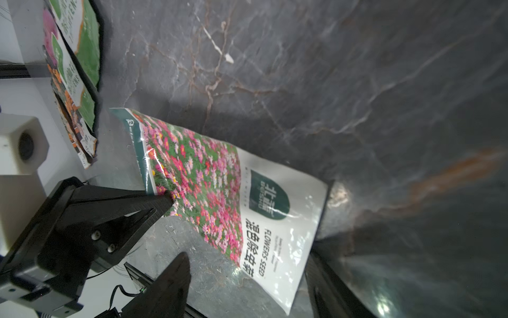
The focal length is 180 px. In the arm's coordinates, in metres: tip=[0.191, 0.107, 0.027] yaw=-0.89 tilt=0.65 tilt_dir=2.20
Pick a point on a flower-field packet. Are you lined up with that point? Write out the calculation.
Flower-field packet: pixel (251, 203)
Where the gripper would land if lowered straight down: (269, 235)
Offset right in the image ≈ -0.014 m
Offset up in the image ≈ 0.016 m
Image right, in the arm's axes = (cos(yaw), sin(yaw)) = (cos(-0.89), sin(-0.89)) = (0.629, -0.777)
Image up, in the arm's axes = (-sin(yaw), cos(yaw)) = (0.777, 0.629)
Move = offset right × image right + offset up × image up = -0.014 × (0.629, -0.777) + 0.016 × (0.777, 0.629) = (0.004, 0.021) m
New position = tip + move = (0.191, 0.107) + (0.004, 0.021) = (0.195, 0.128) m
Distance to move = √(0.004² + 0.021²) = 0.021 m
Lined up (within 0.02 m)? 0.021 ≥ 0.02, so no
